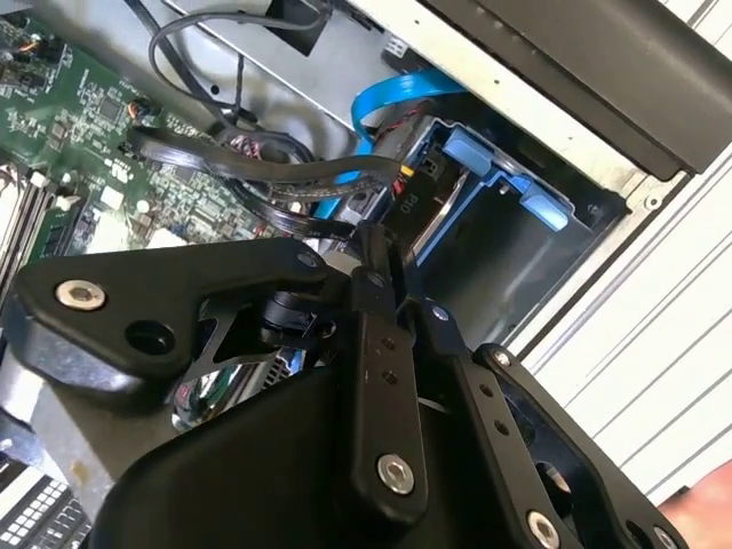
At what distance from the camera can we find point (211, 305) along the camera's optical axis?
89 millimetres

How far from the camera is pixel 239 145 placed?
285 millimetres

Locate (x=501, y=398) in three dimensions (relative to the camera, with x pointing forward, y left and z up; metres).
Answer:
(0.095, -0.029, -0.027)

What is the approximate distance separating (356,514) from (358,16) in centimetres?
18.8

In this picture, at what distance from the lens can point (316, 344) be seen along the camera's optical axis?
11.0 cm

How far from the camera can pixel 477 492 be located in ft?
0.242

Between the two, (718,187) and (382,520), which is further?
(718,187)

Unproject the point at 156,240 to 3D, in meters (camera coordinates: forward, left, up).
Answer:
(0.312, 0.144, 0.022)

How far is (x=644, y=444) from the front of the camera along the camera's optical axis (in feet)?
1.187

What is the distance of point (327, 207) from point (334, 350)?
0.438 ft

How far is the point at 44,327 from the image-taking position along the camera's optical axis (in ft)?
0.208

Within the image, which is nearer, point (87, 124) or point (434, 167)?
point (434, 167)

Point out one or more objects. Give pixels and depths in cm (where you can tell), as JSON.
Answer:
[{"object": "black wire connector", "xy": [402, 197]}, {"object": "blue flat wire", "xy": [395, 94]}, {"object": "blue carrier", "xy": [493, 161], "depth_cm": 16.2}]

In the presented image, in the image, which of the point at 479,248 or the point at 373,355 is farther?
the point at 479,248

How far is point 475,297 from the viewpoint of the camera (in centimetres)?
21.9

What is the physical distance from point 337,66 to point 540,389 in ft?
0.512

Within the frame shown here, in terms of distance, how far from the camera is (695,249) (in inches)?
11.98

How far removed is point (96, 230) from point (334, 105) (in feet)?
0.704
